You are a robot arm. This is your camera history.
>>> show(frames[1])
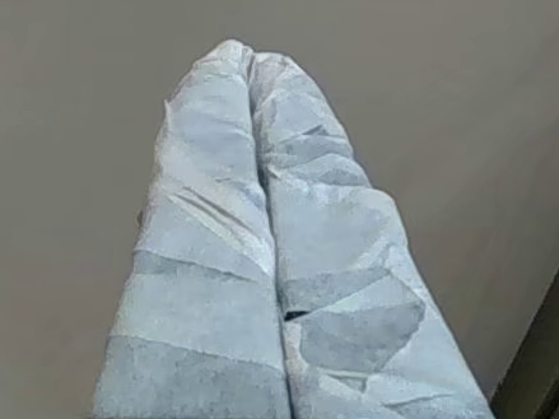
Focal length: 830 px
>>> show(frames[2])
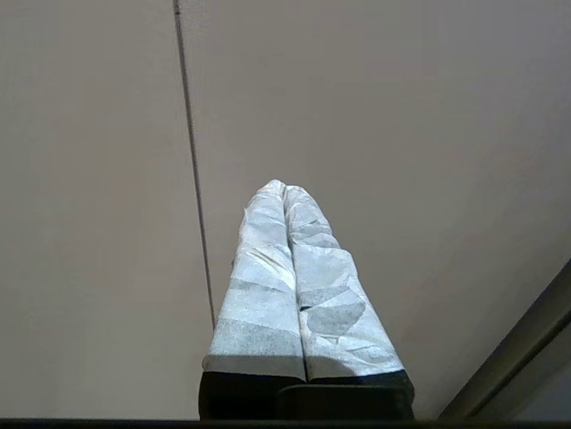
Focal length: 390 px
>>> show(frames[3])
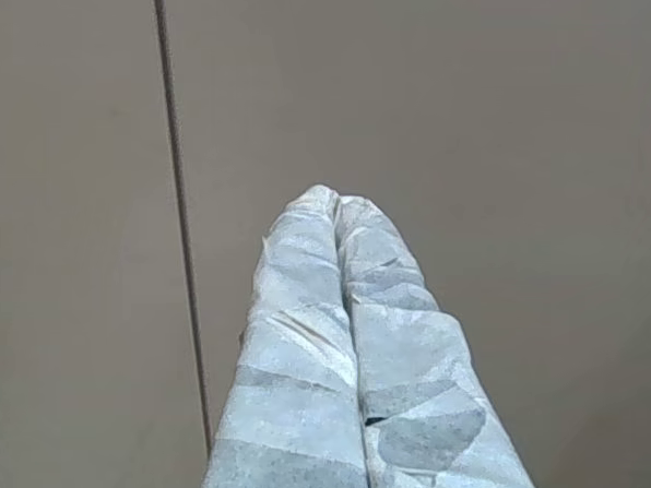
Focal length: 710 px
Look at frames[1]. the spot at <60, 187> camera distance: 35 cm.
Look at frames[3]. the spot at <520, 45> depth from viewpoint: 38 cm.
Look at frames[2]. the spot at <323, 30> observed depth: 33 cm.
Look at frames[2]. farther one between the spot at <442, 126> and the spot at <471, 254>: The spot at <471, 254>.
